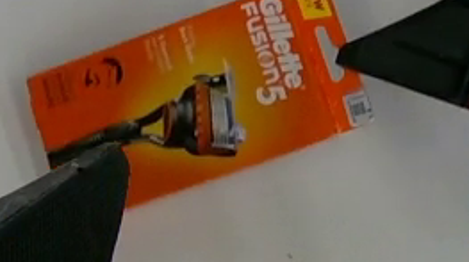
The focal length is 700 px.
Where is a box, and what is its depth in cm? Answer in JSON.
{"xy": [223, 91], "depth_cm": 41.8}
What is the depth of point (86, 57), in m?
0.438
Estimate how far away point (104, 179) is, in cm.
13.5
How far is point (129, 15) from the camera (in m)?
0.509
